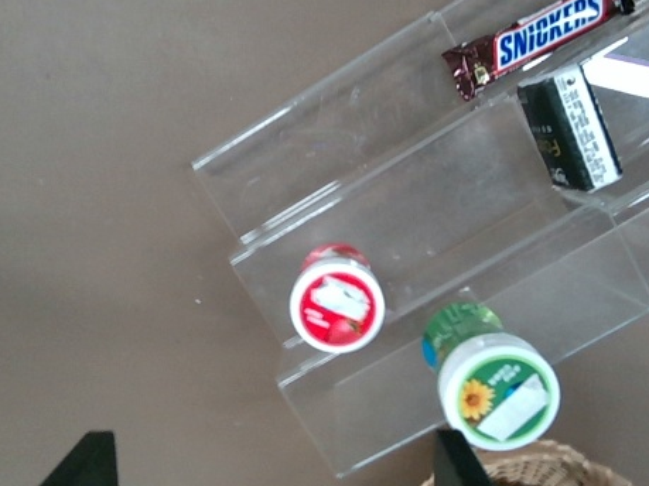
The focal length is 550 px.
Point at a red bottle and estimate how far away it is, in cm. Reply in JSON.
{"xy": [337, 300], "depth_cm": 31.5}
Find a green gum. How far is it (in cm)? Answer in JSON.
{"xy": [492, 379], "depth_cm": 25.6}
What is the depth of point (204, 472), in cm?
52.9
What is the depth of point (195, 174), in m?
0.480
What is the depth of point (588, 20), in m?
0.399
